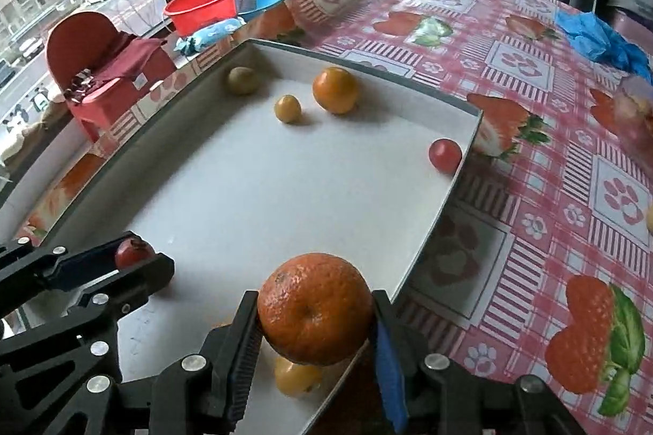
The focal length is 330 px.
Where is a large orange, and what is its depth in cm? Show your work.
Position in the image: (314, 307)
Edge pixels: (265, 335), (366, 284)
Size in the image = √((366 - 265)² + (335 - 284)²) = 113 px
True size ≈ 3.6 cm
Depth = focal length · true size / size in the image = 330 · 3.6 / 113 = 10.5 cm
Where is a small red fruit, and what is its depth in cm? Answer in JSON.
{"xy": [444, 153], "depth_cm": 19.4}
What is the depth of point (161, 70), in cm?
96.5
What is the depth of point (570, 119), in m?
0.221
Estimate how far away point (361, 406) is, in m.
0.142
